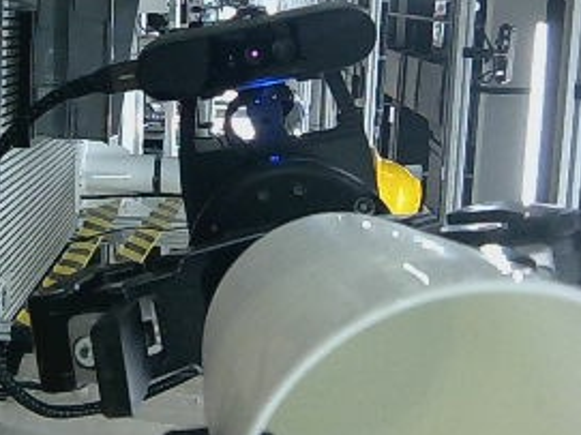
Camera-to-spot at (404, 245) range in inches? Answer in a sentence. From the look of it, the spot at (404, 245) is 7.2 inches from the camera.
Could you estimate how far the spot at (477, 245) is from the camera in inches? Answer in a sentence. The distance between the lens and the spot at (477, 245) is 11.9 inches.
Depth-wise, the spot at (376, 211) or the spot at (455, 279): which comes first? Answer in a sentence. When the spot at (376, 211) and the spot at (455, 279) are compared by distance to the camera, the closer is the spot at (455, 279).
